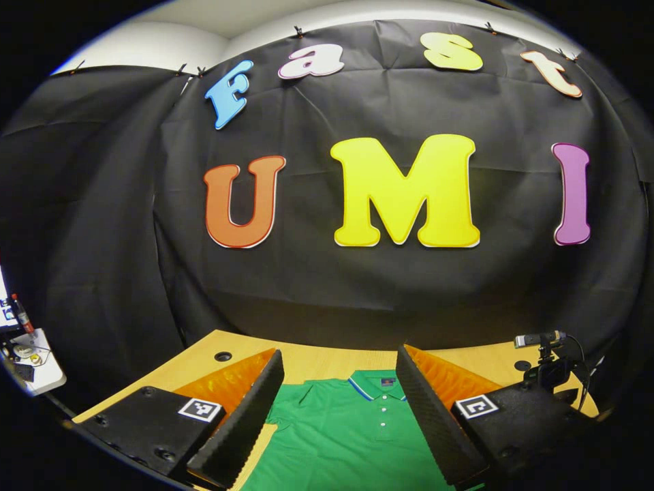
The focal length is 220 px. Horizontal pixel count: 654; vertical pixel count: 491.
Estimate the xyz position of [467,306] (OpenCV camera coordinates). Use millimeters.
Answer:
(346, 176, 443)

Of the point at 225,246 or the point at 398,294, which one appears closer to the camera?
the point at 398,294

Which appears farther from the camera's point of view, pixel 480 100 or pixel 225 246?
pixel 225 246

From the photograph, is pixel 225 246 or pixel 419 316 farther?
pixel 225 246

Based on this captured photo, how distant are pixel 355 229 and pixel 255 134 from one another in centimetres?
43.7

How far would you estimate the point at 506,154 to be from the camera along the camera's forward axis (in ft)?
1.134

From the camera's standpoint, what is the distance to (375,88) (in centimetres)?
41.2

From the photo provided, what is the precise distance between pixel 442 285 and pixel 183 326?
92.7 centimetres

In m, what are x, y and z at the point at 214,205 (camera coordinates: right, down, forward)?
(-0.343, -0.135, 0.592)

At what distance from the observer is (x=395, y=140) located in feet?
1.390

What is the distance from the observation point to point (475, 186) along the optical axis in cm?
38.8

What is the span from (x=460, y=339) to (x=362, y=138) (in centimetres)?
64.4

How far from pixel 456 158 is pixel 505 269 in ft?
1.079

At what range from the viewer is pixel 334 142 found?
47.7cm

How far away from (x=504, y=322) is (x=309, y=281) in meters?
0.563

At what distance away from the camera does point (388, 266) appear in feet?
1.576

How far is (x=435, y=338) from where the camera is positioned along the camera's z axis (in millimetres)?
481

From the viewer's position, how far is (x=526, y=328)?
15.78 inches

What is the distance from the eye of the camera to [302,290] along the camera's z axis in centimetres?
55.2

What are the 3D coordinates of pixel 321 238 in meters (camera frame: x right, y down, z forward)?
(-0.014, -0.019, 0.524)

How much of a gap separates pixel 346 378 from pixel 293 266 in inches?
13.61
